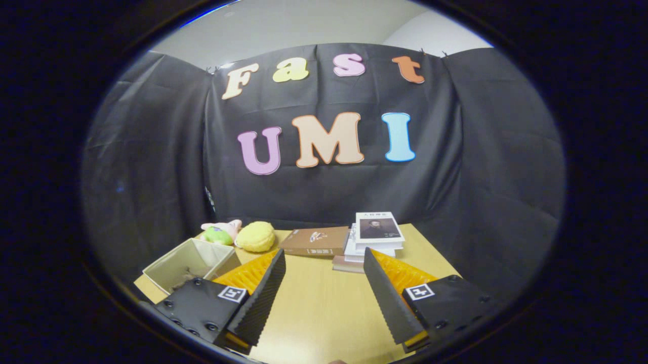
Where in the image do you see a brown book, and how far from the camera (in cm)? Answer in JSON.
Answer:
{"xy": [315, 241], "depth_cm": 61.3}

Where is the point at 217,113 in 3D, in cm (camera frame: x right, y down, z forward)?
(-82.7, -64.5, 91.7)

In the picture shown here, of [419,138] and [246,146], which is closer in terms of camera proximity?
[419,138]

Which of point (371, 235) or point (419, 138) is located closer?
point (371, 235)

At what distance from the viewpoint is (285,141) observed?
913mm

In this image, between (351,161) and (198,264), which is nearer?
(198,264)

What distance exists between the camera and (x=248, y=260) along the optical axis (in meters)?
0.559

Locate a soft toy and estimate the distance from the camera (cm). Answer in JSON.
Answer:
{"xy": [220, 232], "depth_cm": 61.2}

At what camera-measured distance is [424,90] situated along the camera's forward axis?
2.258 feet

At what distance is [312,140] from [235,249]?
2.496 feet

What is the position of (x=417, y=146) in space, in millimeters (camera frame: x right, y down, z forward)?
(497, -265, 802)

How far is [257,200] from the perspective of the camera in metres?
1.031

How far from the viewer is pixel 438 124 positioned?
0.717 metres

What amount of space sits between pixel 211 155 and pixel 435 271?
4.777 feet

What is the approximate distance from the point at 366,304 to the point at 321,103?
1.040 metres

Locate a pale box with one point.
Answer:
[190, 263]

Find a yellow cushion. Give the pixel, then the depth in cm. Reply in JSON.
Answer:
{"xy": [256, 236], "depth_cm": 60.2}

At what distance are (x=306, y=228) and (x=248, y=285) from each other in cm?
95.7

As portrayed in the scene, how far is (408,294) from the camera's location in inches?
2.48

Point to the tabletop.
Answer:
(324, 313)

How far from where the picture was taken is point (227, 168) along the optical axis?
101.1cm

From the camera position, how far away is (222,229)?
24.88 inches
